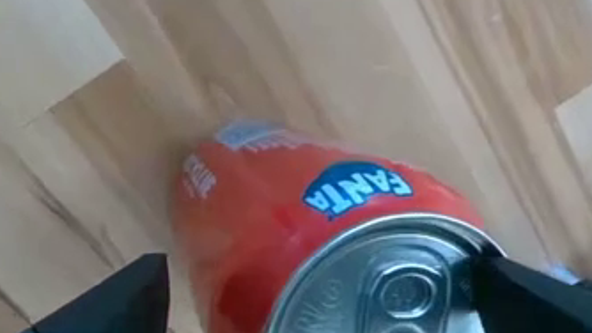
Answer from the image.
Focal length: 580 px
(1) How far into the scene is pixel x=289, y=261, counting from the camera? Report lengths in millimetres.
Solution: 100 mm
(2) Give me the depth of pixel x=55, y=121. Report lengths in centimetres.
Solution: 19.8 cm
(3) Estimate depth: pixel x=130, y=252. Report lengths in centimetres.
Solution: 21.6 cm
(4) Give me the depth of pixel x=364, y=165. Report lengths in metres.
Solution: 0.117 m
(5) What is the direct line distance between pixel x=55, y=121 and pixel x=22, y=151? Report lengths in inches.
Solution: 0.6 in
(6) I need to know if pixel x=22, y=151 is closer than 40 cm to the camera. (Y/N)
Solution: Y
